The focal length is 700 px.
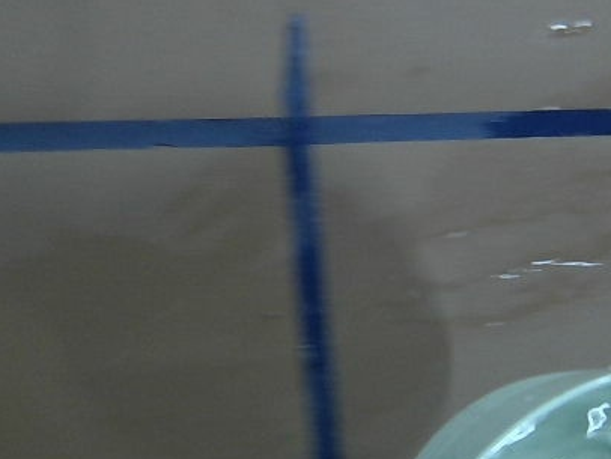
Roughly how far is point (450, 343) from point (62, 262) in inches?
5.46

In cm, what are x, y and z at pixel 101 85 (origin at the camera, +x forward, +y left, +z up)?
(23.9, 6.8, 4.8)

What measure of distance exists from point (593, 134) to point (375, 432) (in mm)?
137

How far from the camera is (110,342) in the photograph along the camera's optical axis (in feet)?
0.788

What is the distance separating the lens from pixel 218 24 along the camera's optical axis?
0.795 ft

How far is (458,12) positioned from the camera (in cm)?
25.2

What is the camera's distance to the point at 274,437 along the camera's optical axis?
246 mm

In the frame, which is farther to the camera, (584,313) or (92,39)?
(584,313)

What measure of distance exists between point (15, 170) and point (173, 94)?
5.8 cm

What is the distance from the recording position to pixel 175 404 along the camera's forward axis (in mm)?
242

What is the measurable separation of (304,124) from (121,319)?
92mm

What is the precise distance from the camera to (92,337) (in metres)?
0.240

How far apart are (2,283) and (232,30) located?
0.115m

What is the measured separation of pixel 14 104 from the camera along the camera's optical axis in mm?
236

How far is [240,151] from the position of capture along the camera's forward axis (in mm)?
244

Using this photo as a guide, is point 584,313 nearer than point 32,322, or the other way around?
point 32,322

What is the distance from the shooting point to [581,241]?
10.18 inches

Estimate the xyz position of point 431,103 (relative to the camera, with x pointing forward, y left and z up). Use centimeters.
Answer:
(25.1, -4.5, 4.5)

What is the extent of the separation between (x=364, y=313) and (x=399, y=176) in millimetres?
51

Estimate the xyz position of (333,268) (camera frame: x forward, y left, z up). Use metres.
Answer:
(0.248, -0.010, -0.014)
